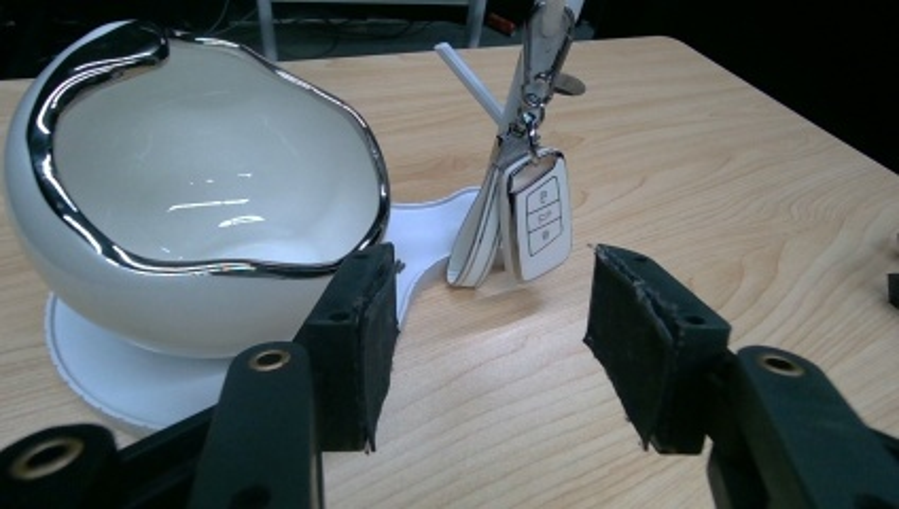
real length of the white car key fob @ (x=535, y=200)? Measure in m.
0.063

